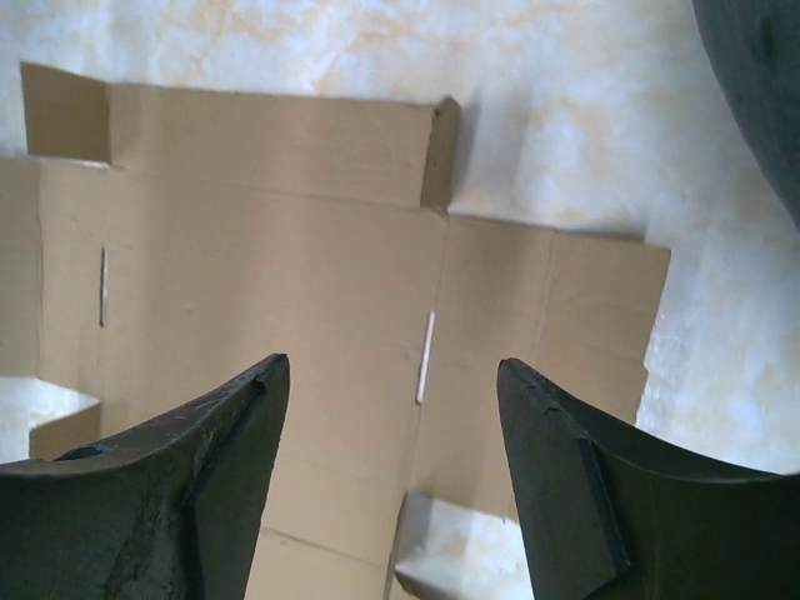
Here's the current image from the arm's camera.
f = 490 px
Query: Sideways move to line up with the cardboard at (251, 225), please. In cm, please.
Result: 9.5 centimetres to the left
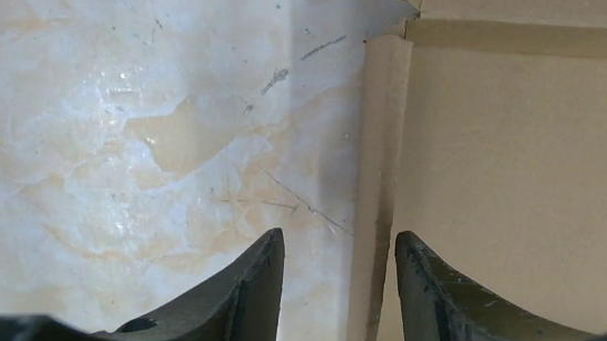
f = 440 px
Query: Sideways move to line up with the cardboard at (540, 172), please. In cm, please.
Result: 8.8 centimetres to the right
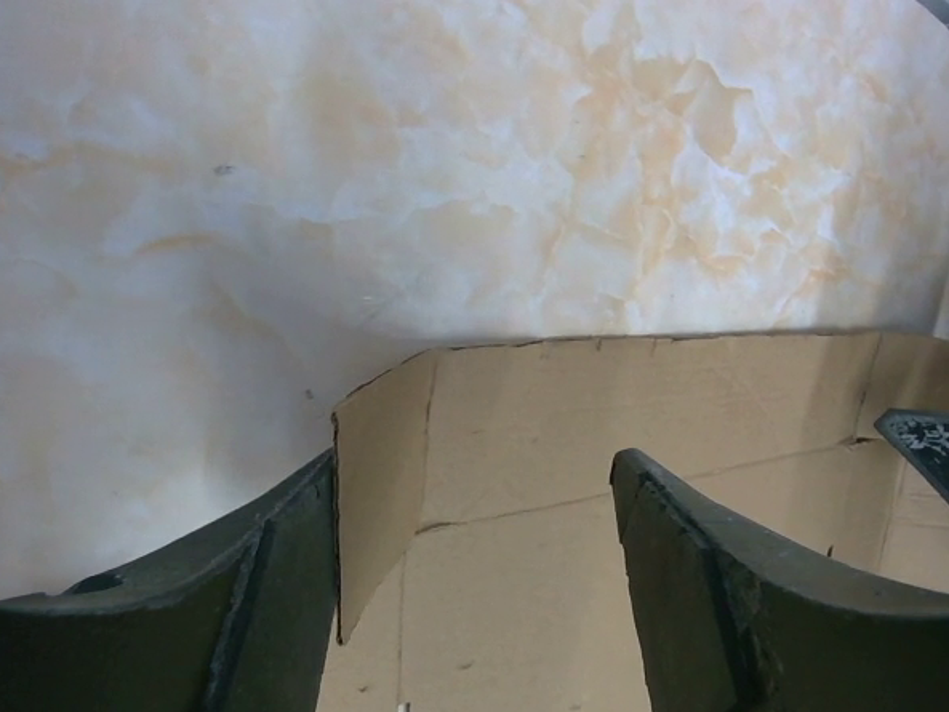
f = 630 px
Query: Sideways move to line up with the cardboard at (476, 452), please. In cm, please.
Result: 0.5 centimetres to the left
